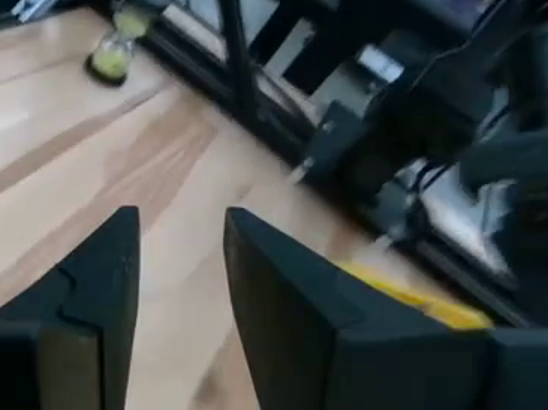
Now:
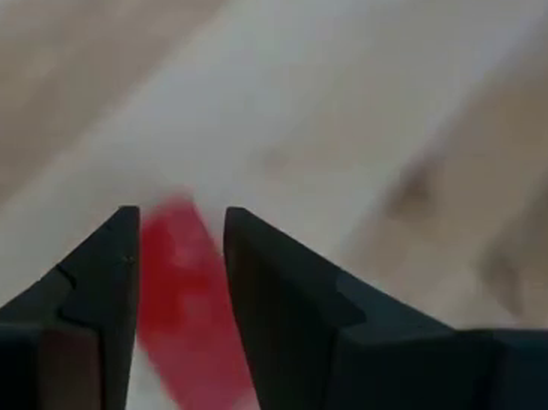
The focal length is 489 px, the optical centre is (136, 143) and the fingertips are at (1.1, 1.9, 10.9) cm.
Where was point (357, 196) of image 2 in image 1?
[178, 391]
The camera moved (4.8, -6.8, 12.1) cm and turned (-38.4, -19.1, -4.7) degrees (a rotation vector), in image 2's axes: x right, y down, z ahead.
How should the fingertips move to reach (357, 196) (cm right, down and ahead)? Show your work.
In image 1: (178, 391)
Lens distortion: small
Corrected for the turn = (178, 391) rotated by (38.4, 19.1, 4.7) degrees = (339, 56)
Disparity in y = 56 - 196 = -140 px
Pixels from centre = 56 - 143 = -87 px
Depth = (focal length * move down - pixels from centre * move ahead) / disparity = (489 * (-6.8) - (-87) * 12.1) / (-140) = (-3325.2 - (-1052.7)) / (-140) = -2272.5 / (-140) = 16.2 cm
Right of the camera = (x - centre x) * depth / focal length = (357 - 136) * 16.2 / 489 = 7.3 cm
Down from the camera = (y - centre y) * depth / focal length = (196 - 143) * 16.2 / 489 = 1.8 cm
From the fingertips = (right, down, depth) - fingertips = (7.3, 1.8, 16.2) - (1.1, 1.9, 10.9) = (6.2, -0.1, 5.3) cm
Would closing now pinch that exact spot? no
